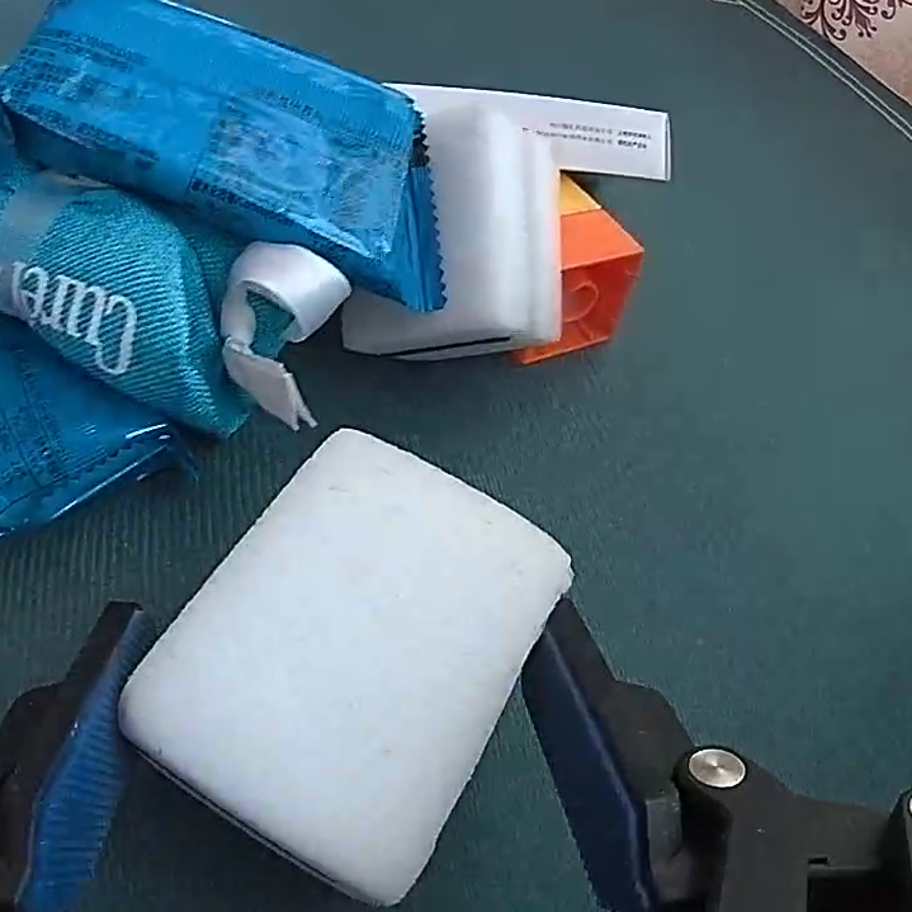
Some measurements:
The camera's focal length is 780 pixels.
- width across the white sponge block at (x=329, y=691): 43 millimeters.
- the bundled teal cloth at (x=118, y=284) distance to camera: 140 millimeters.
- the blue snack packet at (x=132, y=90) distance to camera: 139 millimeters.
